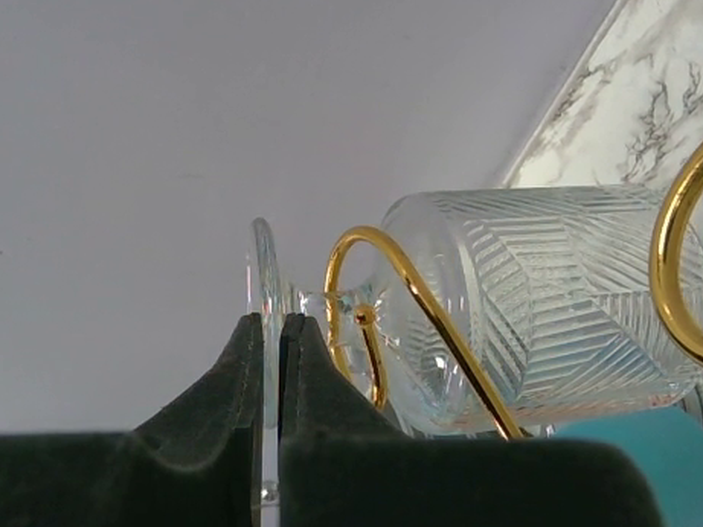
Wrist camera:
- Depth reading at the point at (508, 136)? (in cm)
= 60.2
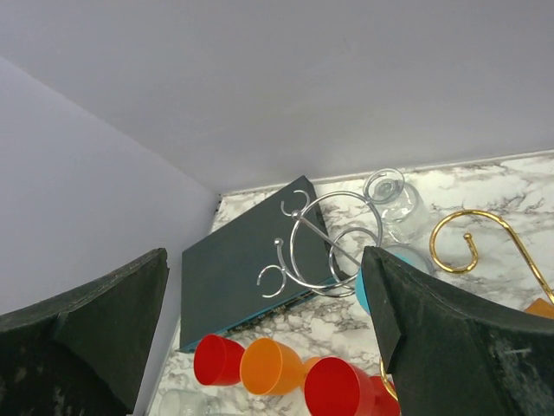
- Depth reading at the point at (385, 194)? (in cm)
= 44.9
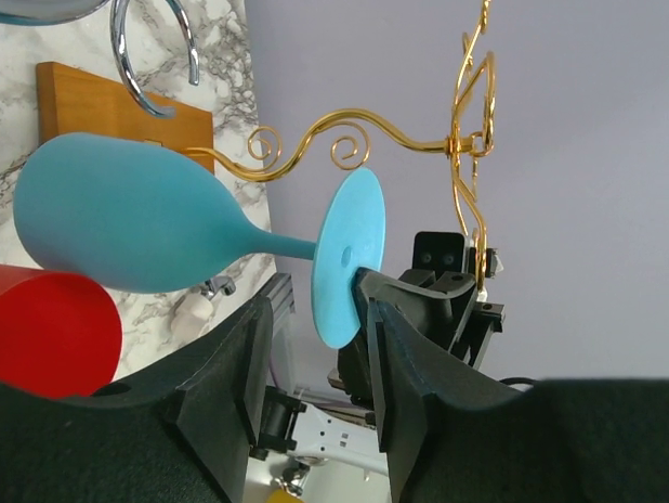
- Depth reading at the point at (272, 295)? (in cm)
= 78.0
